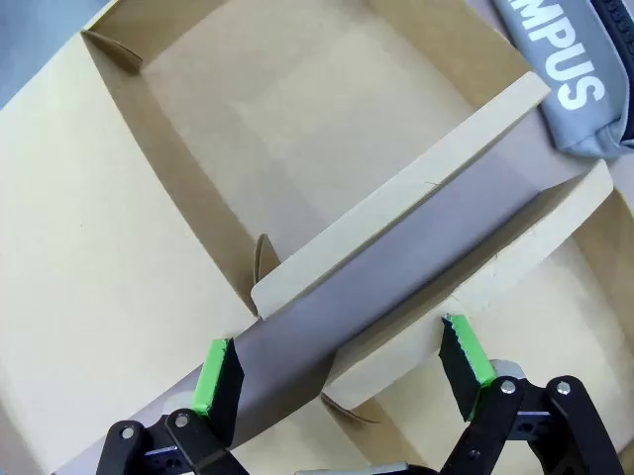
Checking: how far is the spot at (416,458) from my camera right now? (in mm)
approx. 215 mm

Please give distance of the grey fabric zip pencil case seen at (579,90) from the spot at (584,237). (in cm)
approx. 10.6 cm

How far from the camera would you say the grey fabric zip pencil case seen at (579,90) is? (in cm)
approx. 19.1 cm

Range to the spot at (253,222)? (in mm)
approx. 248 mm

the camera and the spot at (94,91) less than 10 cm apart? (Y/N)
N

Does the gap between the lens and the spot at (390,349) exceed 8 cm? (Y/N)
Y

